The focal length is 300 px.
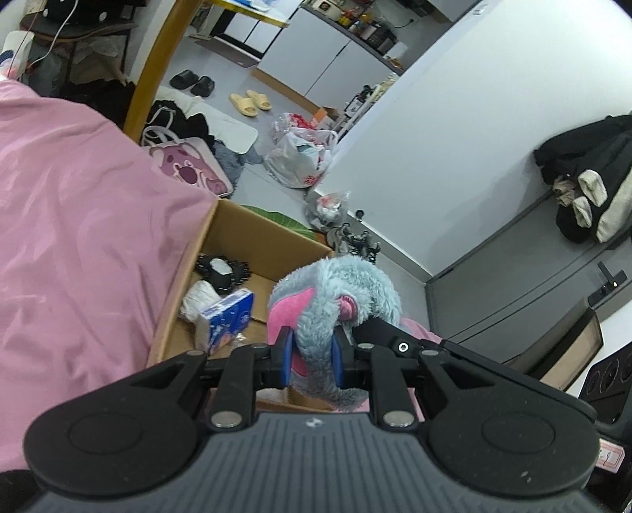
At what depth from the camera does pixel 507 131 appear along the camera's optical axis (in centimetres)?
100.9

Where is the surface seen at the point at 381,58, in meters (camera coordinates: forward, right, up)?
(1.797, 0.532, 1.577)

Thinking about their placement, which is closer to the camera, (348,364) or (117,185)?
(348,364)

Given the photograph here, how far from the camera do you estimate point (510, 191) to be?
1.200 metres

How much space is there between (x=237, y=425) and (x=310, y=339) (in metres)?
0.075

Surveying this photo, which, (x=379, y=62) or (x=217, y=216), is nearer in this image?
(x=217, y=216)

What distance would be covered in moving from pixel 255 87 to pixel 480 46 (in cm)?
162.9

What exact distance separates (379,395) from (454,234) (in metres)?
1.580

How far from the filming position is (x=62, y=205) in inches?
9.95

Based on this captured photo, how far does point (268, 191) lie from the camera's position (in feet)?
4.215

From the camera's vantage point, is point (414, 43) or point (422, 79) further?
point (414, 43)

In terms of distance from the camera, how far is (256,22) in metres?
1.987

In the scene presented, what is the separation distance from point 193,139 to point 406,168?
0.935 m

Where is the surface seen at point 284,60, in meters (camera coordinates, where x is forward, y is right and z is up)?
(1.890, -0.212, 1.598)

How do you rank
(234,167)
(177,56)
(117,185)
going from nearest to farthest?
(117,185)
(234,167)
(177,56)

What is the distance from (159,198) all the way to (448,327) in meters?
1.453

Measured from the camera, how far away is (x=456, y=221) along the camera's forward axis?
139.7 centimetres

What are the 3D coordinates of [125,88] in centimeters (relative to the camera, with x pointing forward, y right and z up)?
(79.8, -71.0, 66.9)

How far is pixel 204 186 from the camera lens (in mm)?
935

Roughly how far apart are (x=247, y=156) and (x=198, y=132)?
30.4cm

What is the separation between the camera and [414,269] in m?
1.637

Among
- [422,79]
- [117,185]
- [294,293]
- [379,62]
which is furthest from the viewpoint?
[379,62]

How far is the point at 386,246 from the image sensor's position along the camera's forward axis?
155.2cm
